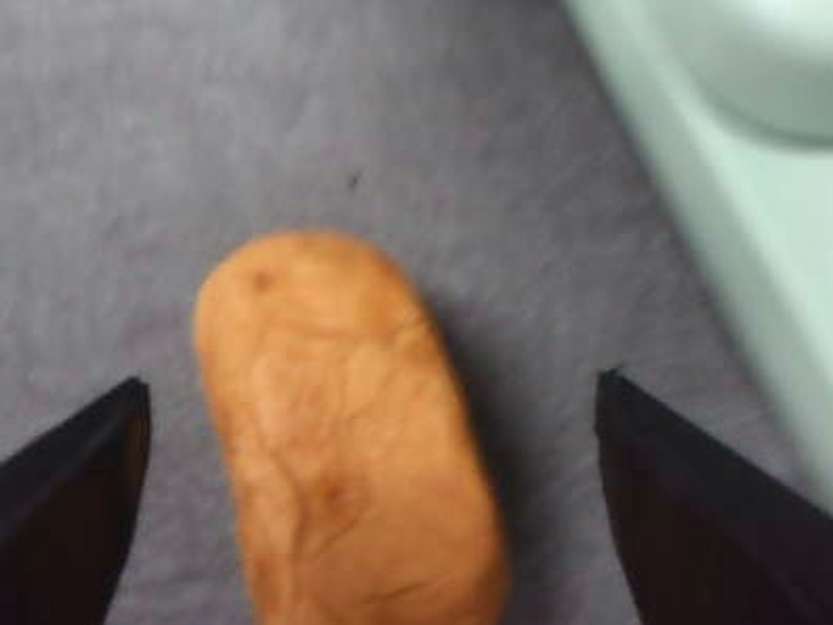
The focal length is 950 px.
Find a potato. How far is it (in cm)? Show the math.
Position in the image: (369, 531)
Edge pixels: (232, 487), (471, 434)
Span in the image = sqrt((471 - 232)**2 + (487 - 434)**2) = 245 px
Actual span ~ 4.5 cm
Distance from the camera = focal length * actual span / span in the image = 950 * 4.5 / 245 = 17.4 cm
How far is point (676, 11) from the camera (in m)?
0.190
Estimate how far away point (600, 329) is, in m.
0.232
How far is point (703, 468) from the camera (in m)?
0.094
